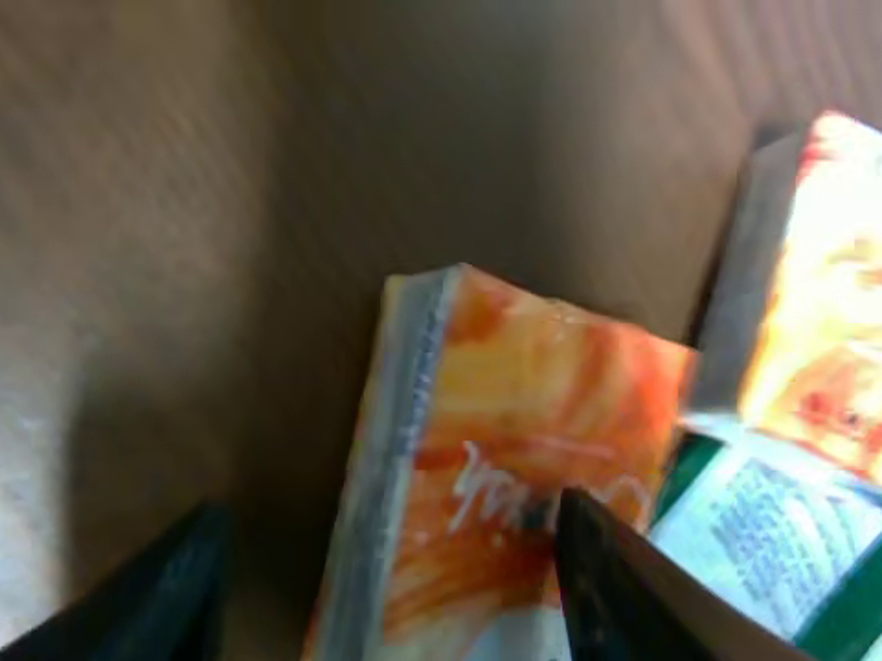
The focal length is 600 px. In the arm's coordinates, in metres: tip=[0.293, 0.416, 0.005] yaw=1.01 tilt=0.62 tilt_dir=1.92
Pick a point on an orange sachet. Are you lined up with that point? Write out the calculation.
Orange sachet: pixel (504, 458)
Going straight down, the gripper lands at: (377, 546)
Gap right in the picture ≈ 0.014 m
Gap up in the picture ≈ 0.016 m
Picture right, in the arm's axes = (cos(yaw), sin(yaw)) = (cos(1.01), sin(1.01)) = (0.532, 0.847)
Picture up, in the arm's axes = (-sin(yaw), cos(yaw)) = (-0.847, 0.532)
Move = gap right × picture right + gap up × picture up = 0.014 × (0.532, 0.847) + 0.016 × (-0.847, 0.532) = (-0.006, 0.020) m
New position = tip + move = (0.293, 0.416) + (-0.006, 0.020) = (0.287, 0.436) m
Length of the move = √((-0.006)² + 0.020²) = 0.021 m
Lined up (within 0.02 m)? 0.021 ≥ 0.02, so no
